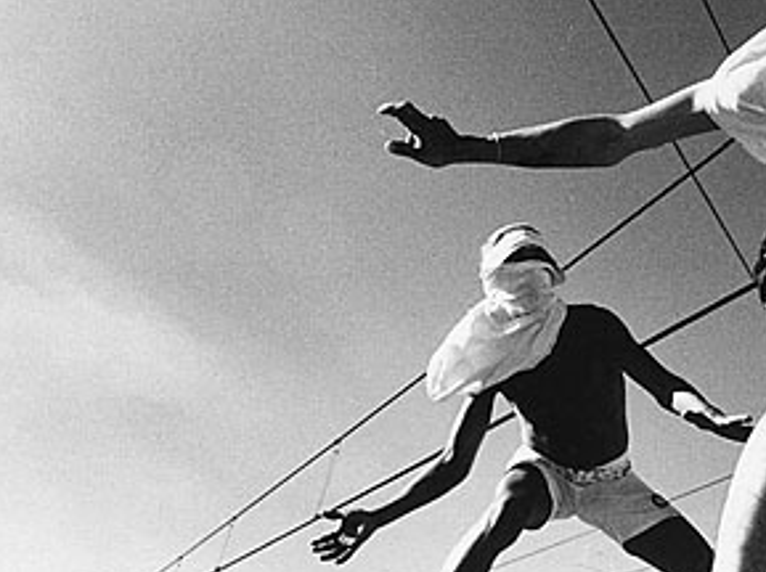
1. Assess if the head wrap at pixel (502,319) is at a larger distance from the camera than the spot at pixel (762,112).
Yes
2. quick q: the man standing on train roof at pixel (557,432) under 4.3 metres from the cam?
Yes
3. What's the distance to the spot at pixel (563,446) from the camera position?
Approx. 2.91 metres
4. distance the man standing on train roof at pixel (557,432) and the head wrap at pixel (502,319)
Approx. 0.36 metres
